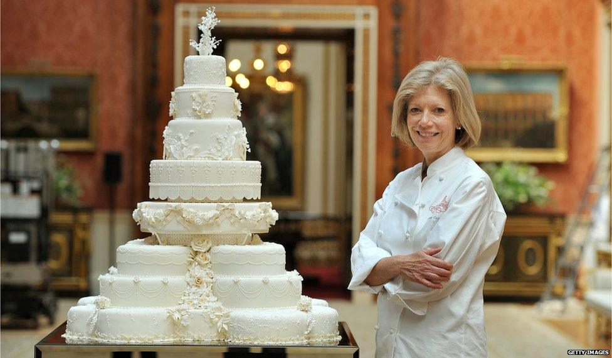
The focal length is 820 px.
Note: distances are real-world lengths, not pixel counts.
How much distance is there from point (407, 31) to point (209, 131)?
6.65 meters

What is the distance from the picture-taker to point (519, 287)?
36.9 ft

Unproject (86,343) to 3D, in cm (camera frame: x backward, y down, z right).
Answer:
(-436, 88, -117)

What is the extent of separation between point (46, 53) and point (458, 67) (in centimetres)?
960

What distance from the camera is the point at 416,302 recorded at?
11.0 ft

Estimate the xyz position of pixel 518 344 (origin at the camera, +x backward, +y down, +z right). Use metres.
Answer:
(-8.38, 1.70, 2.19)

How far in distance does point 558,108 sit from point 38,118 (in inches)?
298

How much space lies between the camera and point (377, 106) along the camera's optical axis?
11086 mm

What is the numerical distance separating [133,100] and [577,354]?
7.01 meters

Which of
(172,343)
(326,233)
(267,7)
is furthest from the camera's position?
(326,233)

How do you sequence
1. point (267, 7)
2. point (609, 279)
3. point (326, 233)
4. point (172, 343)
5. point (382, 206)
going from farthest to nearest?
point (326, 233), point (267, 7), point (609, 279), point (172, 343), point (382, 206)

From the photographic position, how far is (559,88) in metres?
11.8

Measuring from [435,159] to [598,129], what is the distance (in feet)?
30.0

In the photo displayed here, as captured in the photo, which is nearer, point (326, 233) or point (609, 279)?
point (609, 279)

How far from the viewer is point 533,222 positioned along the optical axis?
11266 mm

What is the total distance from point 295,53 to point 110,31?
17.5 ft

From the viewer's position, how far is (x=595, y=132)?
11.9m

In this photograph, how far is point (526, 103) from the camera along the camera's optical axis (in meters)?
11.9

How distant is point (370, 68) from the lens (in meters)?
11.1

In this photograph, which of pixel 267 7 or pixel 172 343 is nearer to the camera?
pixel 172 343

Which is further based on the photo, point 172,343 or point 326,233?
point 326,233

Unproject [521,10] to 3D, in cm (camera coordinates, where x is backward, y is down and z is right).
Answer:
(-1191, -246, 314)

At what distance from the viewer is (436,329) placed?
3334mm
